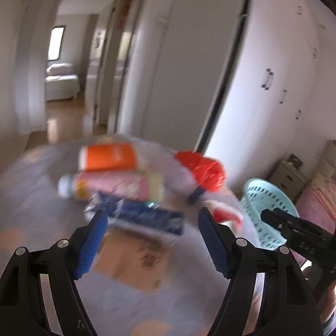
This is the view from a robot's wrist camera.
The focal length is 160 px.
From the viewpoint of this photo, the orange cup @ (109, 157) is 25.7 cm away.
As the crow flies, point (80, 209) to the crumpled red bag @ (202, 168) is 26.1 cm.
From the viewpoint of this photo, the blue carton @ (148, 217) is 20.4 cm away.
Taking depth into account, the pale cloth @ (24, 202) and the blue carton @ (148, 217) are 22.6 cm apart.
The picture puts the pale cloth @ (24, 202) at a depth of 18.9 cm.
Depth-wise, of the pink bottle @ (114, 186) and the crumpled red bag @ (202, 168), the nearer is the pink bottle.
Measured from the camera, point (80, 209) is 22.8 cm away.
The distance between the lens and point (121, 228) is 18.7 cm.
